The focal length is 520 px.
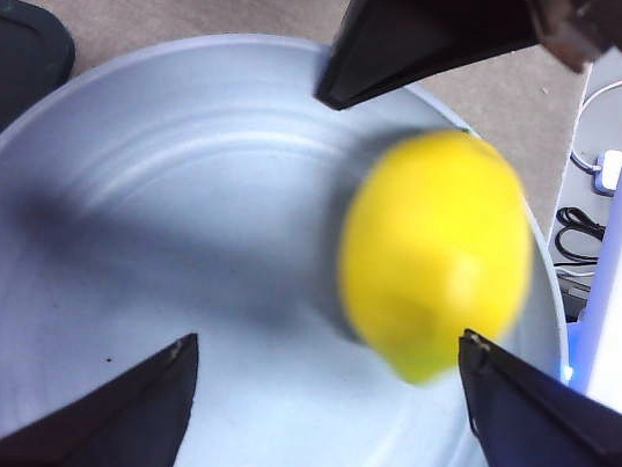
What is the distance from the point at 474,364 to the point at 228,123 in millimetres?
135

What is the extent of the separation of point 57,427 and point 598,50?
94mm

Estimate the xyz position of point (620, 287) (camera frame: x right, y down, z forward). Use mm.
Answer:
(178, 31, 297)

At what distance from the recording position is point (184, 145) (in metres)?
0.198

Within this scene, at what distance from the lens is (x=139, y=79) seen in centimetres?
18.1

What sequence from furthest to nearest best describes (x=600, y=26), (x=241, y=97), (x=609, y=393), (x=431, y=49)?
1. (x=609, y=393)
2. (x=241, y=97)
3. (x=431, y=49)
4. (x=600, y=26)

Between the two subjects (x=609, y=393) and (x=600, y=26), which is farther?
(x=609, y=393)

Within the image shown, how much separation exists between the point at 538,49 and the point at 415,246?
0.204m

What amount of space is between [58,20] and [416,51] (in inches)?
9.42

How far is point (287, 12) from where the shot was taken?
0.314 m

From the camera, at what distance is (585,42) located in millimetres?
77

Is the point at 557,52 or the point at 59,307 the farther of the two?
the point at 59,307

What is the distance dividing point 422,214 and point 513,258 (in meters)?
0.036

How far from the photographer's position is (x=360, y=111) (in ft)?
0.689

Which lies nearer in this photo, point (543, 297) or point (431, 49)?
point (431, 49)

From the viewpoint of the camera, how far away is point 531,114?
0.312 meters

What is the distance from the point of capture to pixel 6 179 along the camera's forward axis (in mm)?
170

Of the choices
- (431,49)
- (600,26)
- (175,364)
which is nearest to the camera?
(600,26)

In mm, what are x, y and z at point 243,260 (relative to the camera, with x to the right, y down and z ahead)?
(-26, 10, 202)

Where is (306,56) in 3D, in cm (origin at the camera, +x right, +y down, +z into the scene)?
(-0.2, -6.3, 19.0)

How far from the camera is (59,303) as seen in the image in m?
0.179

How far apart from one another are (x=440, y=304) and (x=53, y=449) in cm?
13.7

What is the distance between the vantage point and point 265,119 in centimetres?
20.4
